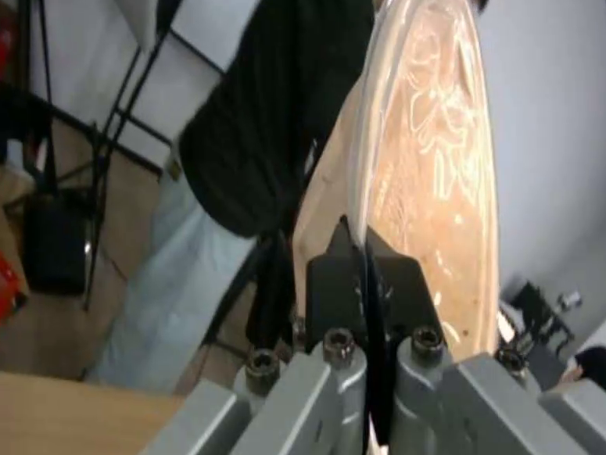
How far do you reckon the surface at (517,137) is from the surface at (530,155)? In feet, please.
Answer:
1.0
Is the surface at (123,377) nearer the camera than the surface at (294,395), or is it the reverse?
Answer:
surface at (294,395)
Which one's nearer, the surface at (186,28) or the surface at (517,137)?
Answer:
surface at (186,28)
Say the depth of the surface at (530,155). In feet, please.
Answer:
12.5
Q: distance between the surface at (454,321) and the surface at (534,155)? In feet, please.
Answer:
14.3
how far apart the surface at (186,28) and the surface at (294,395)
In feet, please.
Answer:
8.0
